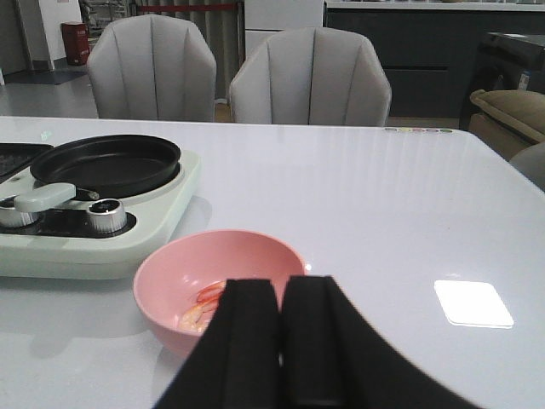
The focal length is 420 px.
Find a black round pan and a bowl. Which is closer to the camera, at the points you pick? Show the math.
Black round pan: pixel (117, 166), depth ~ 53.0 cm
Bowl: pixel (193, 262), depth ~ 37.5 cm
Comparison: 37.5 < 53.0
Answer: bowl
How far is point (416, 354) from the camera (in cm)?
33.4
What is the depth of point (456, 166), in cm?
69.7
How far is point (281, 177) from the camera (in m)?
0.649
